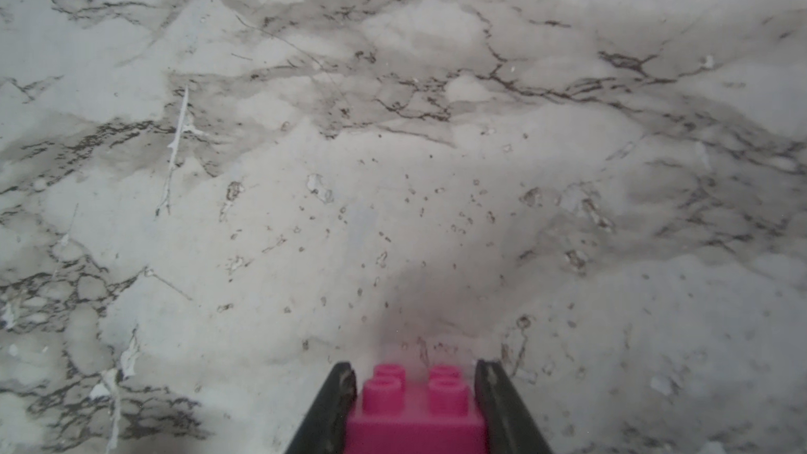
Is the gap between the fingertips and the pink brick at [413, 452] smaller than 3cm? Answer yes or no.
yes
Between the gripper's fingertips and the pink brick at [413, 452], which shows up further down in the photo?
the pink brick at [413, 452]
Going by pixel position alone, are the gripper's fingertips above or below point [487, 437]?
above
